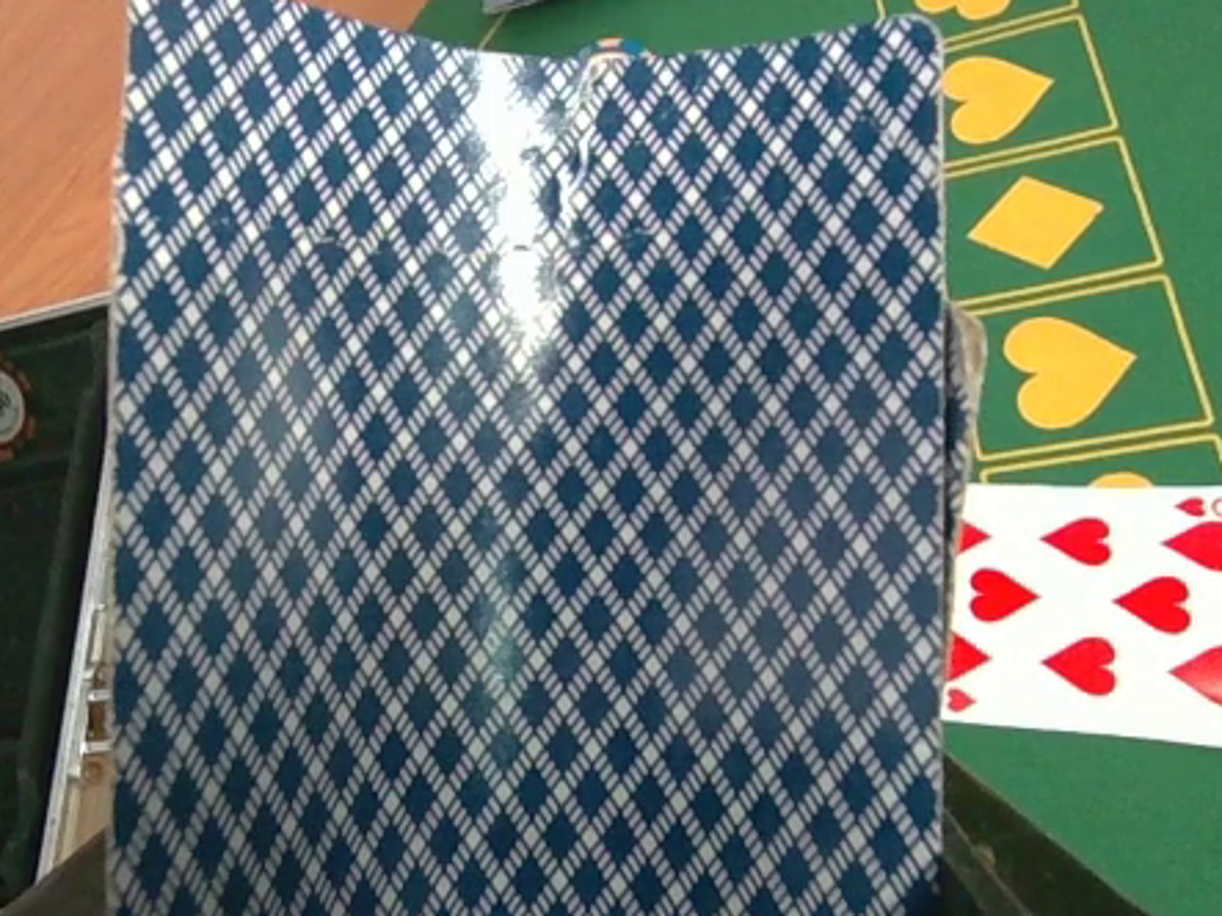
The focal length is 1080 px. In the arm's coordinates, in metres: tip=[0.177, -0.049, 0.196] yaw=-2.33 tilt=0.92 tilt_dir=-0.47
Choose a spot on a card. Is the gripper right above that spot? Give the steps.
Card: at (1118, 611)
Where the gripper would land: (563, 782)
Gap right in the image ≈ 0.069 m
Gap up in the image ≈ 0.050 m
Image right, in the arm's axes = (cos(yaw), sin(yaw)) = (cos(-2.33), sin(-2.33)) = (-0.688, -0.725)
Image up, in the arm's axes = (-sin(yaw), cos(yaw)) = (0.725, -0.688)
Move = gap right × image right + gap up × image up = 0.069 × (-0.688, -0.725) + 0.050 × (0.725, -0.688) = (-0.011, -0.084) m
Target = tip + move = (0.177, -0.049) + (-0.011, -0.084) = (0.166, -0.133) m
Length of the move = √((-0.011)² + (-0.084)²) = 0.085 m
Lined up (within 0.02 m)? 0.085 ≥ 0.02, so no
